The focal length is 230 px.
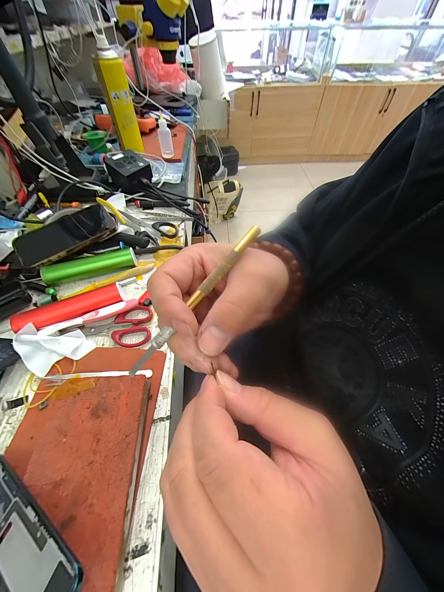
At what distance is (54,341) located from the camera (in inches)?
12.09

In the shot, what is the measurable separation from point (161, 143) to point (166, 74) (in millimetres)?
732

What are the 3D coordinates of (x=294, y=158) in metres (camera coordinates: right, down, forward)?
(0.780, -1.482, 2.450)

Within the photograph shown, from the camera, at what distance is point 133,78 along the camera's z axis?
3.337 ft

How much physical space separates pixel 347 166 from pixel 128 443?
2.79m

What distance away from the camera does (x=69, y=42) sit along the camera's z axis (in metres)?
0.70

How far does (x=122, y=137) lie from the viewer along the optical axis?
25.17 inches

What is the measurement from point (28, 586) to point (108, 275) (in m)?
0.35

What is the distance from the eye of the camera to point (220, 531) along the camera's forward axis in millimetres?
87

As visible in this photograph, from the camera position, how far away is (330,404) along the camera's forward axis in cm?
19.6

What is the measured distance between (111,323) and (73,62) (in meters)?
0.89

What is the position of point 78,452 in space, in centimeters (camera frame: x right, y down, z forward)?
(-13.8, 15.1, 21.9)

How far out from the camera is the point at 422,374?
6.11 inches

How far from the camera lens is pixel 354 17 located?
1.78 metres

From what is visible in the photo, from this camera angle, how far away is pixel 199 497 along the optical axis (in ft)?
0.31

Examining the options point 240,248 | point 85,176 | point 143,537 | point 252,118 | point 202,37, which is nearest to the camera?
point 240,248

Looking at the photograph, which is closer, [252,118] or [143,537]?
[143,537]

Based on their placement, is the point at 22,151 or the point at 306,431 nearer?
the point at 306,431

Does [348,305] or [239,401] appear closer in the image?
[239,401]

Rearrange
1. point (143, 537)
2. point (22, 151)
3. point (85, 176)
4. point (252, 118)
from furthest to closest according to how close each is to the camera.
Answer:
1. point (252, 118)
2. point (85, 176)
3. point (22, 151)
4. point (143, 537)

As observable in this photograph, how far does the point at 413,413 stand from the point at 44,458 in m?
0.31

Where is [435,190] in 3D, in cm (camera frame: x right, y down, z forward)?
(15.3, -7.6, 16.3)

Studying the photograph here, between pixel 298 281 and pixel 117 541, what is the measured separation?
266 mm
